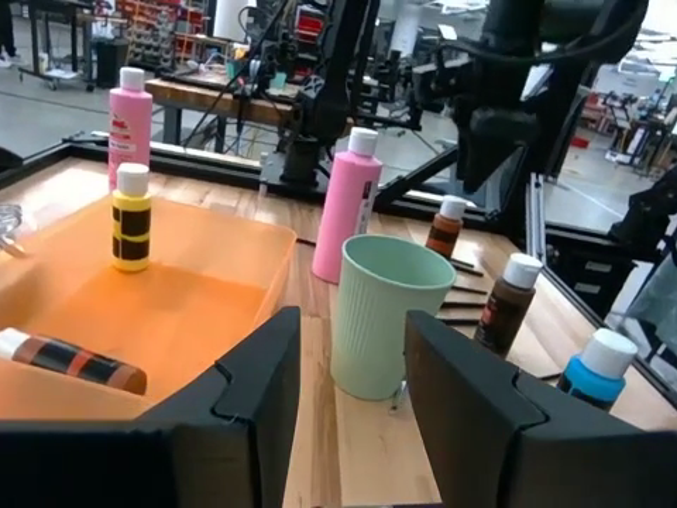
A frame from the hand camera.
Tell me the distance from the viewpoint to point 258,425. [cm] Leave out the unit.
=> 6.1
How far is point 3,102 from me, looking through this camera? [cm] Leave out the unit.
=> 331.4
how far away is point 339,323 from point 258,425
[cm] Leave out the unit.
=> 30.5
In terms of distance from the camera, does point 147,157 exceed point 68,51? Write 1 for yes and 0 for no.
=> 0
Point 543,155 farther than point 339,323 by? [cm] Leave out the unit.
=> 45.9
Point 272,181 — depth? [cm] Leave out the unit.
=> 84.3
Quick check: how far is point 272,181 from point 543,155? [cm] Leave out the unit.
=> 48.4
